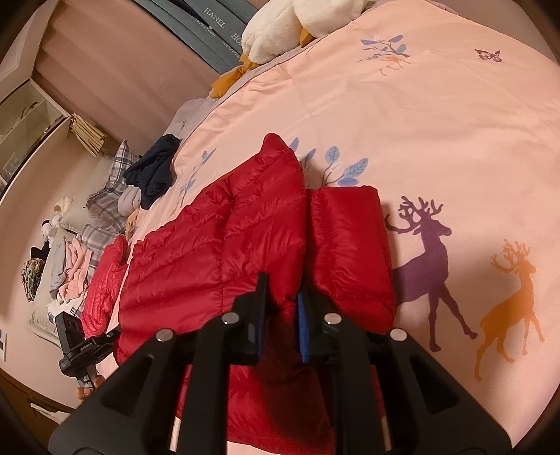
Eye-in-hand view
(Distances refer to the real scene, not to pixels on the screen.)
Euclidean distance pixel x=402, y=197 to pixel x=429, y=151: 6 cm
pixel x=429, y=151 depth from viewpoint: 15 cm
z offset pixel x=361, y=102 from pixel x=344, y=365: 20 cm
